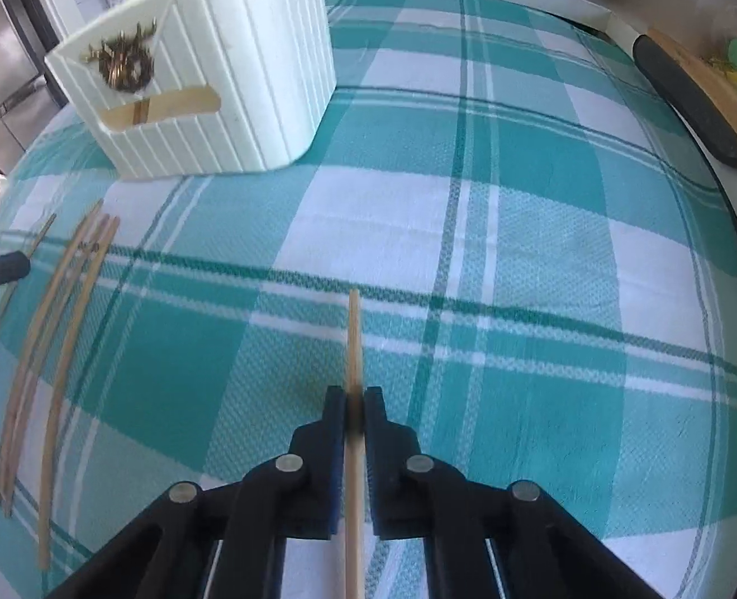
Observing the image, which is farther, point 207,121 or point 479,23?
point 479,23

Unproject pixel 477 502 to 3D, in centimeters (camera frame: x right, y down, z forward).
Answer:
(2.7, 4.8, 6.9)

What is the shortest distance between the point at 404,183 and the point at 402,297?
0.228 feet

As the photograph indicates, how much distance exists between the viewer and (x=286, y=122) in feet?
0.547

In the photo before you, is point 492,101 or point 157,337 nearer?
point 157,337

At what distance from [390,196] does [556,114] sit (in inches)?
6.63

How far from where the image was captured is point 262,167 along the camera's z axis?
185 mm

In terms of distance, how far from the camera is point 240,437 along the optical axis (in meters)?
0.127

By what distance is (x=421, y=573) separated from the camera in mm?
100

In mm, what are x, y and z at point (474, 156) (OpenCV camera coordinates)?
(65, -87, 189)

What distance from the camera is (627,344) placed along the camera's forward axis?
0.134 metres

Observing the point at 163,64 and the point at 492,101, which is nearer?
the point at 163,64

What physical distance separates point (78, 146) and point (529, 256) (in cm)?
43.1

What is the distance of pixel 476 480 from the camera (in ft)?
0.380

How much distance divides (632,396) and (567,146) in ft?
0.553

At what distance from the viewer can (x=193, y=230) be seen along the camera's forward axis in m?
0.176

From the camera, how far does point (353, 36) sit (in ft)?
0.927

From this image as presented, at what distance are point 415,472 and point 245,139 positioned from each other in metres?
0.177

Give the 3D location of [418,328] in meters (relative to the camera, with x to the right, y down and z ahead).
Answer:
(0.021, 0.012, 0.145)

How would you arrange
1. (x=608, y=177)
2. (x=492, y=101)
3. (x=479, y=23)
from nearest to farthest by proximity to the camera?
(x=608, y=177)
(x=492, y=101)
(x=479, y=23)

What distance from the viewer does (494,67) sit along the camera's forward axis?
0.245 meters

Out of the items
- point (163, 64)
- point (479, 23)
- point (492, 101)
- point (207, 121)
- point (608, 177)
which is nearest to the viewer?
point (163, 64)

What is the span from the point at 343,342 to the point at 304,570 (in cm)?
9.8
